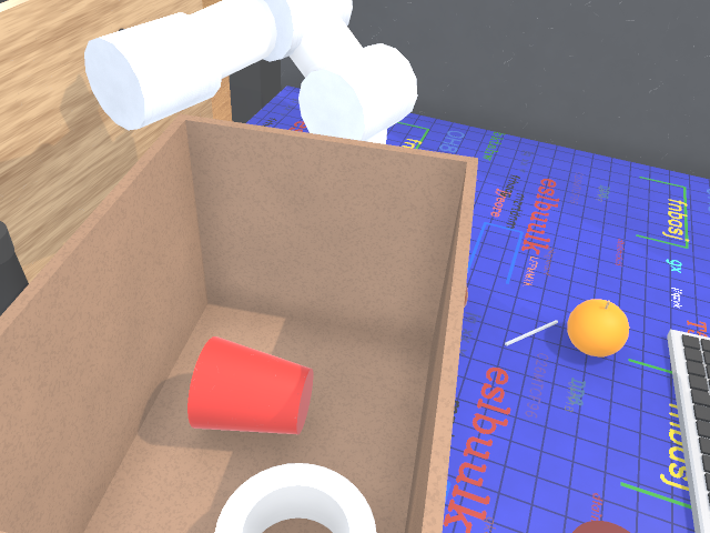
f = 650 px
the cup at pixel (247, 390) to the point at (304, 438) straight line (cm) = 8
the point at (304, 438) depth value (cm) = 57
line length the point at (251, 402) to the point at (52, 99) (cm) = 55
line length the point at (351, 448) to the point at (411, 187) (cm) = 23
